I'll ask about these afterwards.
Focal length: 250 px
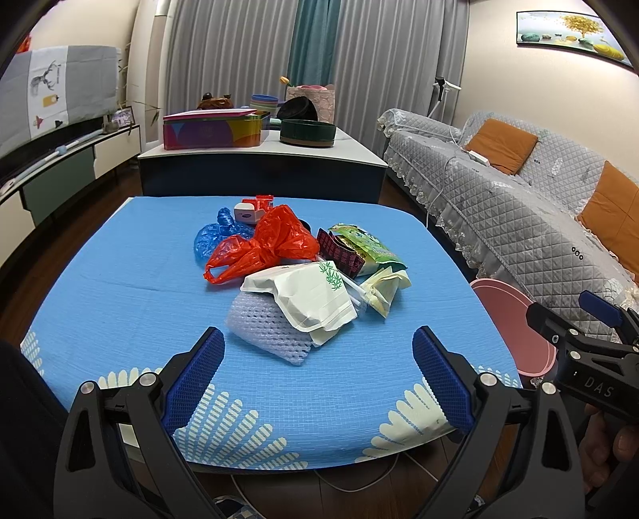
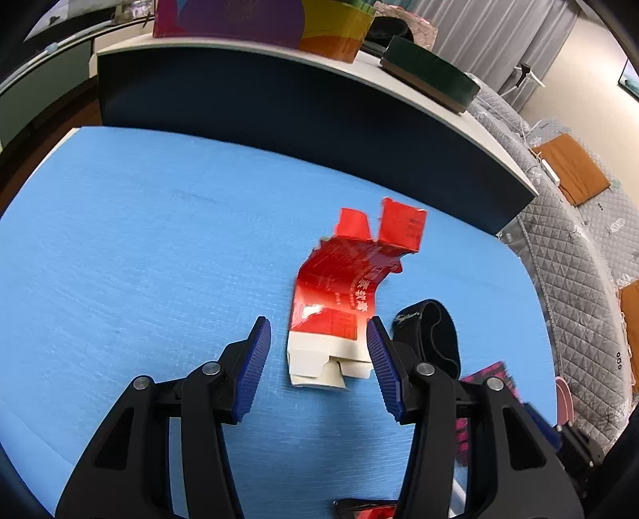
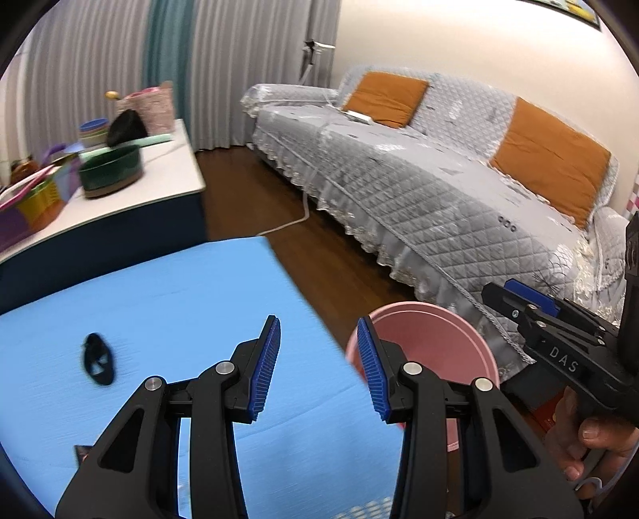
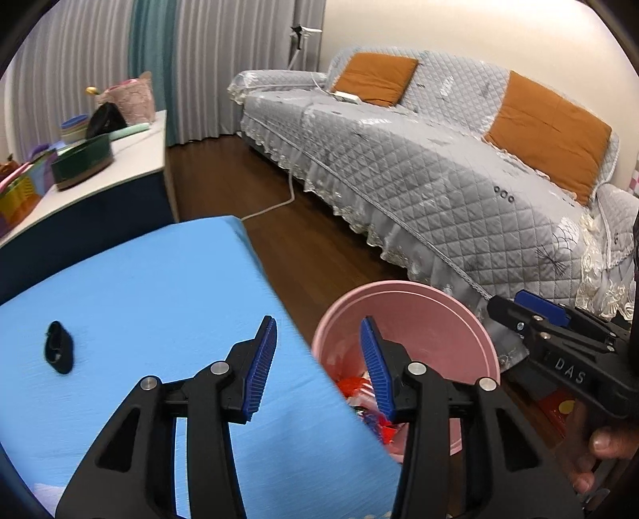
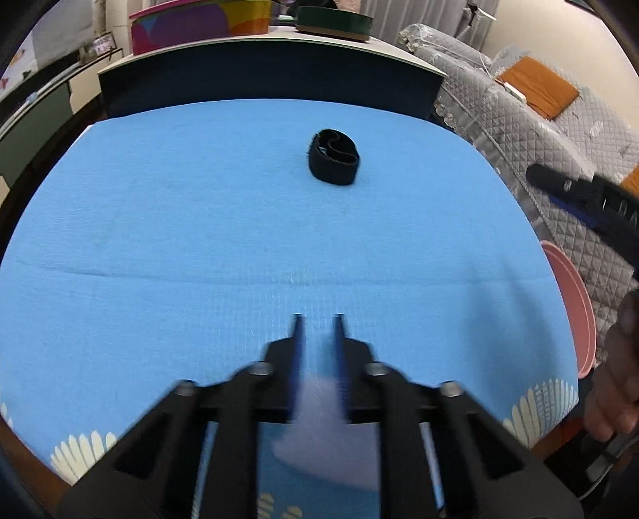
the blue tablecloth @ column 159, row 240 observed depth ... 6.2 inches
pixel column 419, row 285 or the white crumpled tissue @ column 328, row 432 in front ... The white crumpled tissue @ column 328, row 432
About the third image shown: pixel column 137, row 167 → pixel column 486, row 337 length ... 34.1 inches
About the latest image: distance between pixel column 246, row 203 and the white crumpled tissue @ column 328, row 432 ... 6.7 inches
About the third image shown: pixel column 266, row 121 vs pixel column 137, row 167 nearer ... Pixel column 137, row 167
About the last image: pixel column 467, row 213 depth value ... 9.0 inches
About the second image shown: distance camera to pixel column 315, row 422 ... 4.6 inches
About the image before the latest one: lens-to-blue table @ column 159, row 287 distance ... 9.9 inches
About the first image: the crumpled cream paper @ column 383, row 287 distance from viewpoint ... 10.9 inches
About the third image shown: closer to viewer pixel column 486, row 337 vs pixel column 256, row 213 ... Pixel column 486, row 337
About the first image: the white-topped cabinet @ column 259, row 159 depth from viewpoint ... 18.8 inches
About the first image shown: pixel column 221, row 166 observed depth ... 18.7 inches
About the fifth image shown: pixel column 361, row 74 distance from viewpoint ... 11.2 inches
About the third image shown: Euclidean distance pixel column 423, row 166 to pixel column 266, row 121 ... 44.3 inches
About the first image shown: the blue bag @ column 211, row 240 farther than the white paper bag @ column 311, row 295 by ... 3.0 inches
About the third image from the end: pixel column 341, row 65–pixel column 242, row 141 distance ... 46.1 inches
